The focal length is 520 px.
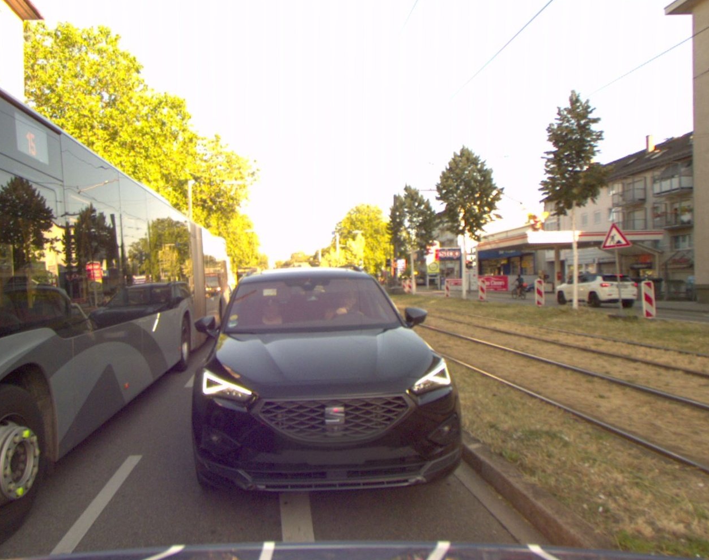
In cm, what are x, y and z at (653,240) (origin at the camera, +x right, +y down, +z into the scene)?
(2695, -370, 5385)

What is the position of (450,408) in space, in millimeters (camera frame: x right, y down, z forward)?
(565, 828, 3463)

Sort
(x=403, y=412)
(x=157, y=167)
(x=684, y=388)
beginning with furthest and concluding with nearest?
(x=157, y=167)
(x=684, y=388)
(x=403, y=412)

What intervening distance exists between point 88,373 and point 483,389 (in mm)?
5259

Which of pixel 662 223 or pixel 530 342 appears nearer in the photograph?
pixel 530 342

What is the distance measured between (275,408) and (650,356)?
33.0ft

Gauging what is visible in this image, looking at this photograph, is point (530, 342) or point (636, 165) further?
point (636, 165)

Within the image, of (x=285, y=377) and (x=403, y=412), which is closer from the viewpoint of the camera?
(x=403, y=412)

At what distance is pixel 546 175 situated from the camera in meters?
19.0

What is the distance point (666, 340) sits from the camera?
1332cm

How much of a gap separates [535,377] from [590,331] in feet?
23.8

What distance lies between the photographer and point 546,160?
63.1ft

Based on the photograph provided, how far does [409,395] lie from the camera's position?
10.9 feet

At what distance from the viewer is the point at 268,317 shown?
4.40 metres

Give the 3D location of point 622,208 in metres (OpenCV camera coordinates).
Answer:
(26.33, -7.25, 58.23)

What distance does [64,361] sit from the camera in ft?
11.9

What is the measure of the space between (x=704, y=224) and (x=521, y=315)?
1318cm

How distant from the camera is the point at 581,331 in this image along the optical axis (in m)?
15.2

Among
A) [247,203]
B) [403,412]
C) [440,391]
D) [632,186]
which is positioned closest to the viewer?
[403,412]

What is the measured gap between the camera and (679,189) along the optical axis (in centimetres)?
4869

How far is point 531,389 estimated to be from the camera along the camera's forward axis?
304 inches

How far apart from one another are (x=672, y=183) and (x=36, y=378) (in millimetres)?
55123

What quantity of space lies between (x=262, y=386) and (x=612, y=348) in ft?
35.3
